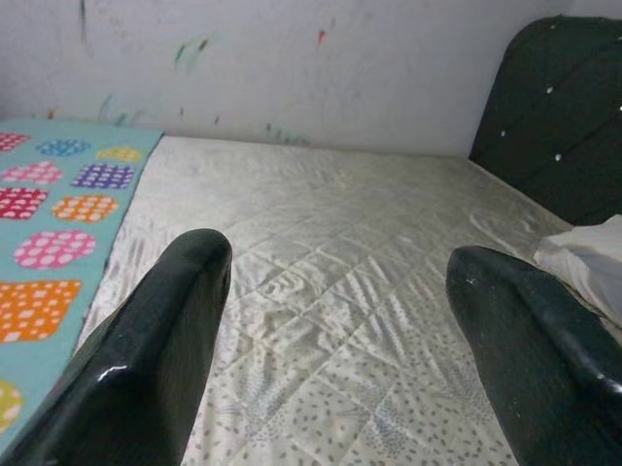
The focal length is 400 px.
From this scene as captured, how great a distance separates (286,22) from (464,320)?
133.6 centimetres

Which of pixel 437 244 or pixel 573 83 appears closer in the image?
pixel 437 244

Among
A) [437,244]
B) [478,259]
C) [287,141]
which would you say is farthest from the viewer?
[287,141]

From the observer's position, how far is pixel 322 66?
1320mm

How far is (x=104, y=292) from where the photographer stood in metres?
0.619

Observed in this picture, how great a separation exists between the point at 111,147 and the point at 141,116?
0.696 feet

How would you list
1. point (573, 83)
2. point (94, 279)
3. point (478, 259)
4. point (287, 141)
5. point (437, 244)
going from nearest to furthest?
point (478, 259), point (94, 279), point (437, 244), point (573, 83), point (287, 141)

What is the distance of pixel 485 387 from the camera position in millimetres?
86

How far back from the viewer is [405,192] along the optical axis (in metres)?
1.184

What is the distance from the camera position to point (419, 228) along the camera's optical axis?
0.986 metres

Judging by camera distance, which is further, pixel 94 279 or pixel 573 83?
pixel 573 83

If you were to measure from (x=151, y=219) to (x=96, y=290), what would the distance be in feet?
0.782

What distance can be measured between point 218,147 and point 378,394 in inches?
38.55

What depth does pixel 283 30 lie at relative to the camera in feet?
4.082

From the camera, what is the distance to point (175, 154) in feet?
3.794

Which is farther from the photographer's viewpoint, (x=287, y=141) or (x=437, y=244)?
(x=287, y=141)

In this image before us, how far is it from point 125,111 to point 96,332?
138.1cm

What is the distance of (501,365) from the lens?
7.9 centimetres

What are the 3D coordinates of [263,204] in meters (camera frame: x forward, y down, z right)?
(0.963, -0.071, -0.125)

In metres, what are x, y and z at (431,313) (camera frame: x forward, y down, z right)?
(0.696, 0.141, 0.204)

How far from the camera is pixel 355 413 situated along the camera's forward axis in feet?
1.633

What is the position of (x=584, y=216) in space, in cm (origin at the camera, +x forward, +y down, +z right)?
(111.1, -4.7, 76.2)

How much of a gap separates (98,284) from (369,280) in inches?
18.50
